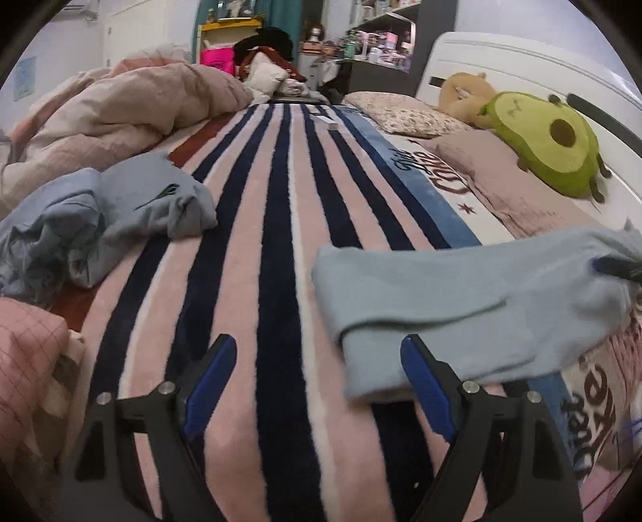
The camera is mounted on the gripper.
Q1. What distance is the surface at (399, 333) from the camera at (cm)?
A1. 15 centimetres

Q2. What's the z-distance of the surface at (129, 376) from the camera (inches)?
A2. 5 inches

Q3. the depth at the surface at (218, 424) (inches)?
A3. 5 inches

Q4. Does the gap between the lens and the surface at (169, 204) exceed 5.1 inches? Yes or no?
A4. yes

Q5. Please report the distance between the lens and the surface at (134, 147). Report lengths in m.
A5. 0.40 metres

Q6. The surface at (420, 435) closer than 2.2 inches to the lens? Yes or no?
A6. no

